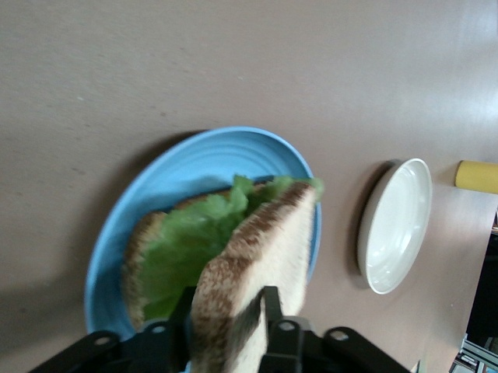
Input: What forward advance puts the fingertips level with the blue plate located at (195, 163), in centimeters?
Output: The blue plate located at (195, 163) is 4.6 centimeters ahead.
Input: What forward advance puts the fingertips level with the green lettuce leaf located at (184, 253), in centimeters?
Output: The green lettuce leaf located at (184, 253) is 1.9 centimeters ahead.
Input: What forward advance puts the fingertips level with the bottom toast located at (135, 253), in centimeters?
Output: The bottom toast located at (135, 253) is 1.4 centimeters ahead.
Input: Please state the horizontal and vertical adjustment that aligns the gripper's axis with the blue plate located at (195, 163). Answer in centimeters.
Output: To center the blue plate located at (195, 163) on the tool axis, the gripper moves 2.7 centimeters left and 7.6 centimeters up.
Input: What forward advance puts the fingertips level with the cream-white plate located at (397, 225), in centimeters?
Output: The cream-white plate located at (397, 225) is 30.6 centimeters ahead.
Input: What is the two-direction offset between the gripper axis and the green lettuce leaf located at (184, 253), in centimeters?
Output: The in-plane displacement from the gripper axis to the green lettuce leaf located at (184, 253) amounts to 3.0 centimeters left and 2.2 centimeters up.
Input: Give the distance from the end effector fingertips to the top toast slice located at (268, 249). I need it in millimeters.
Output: About 40 millimeters from the top toast slice located at (268, 249).
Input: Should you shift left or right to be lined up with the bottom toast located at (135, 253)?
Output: It's left for the bottom toast located at (135, 253).
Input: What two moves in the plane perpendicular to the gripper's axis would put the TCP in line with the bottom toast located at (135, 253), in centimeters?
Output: The in-plane displacement from the gripper axis to the bottom toast located at (135, 253) amounts to 5.8 centimeters left and 2.4 centimeters up.
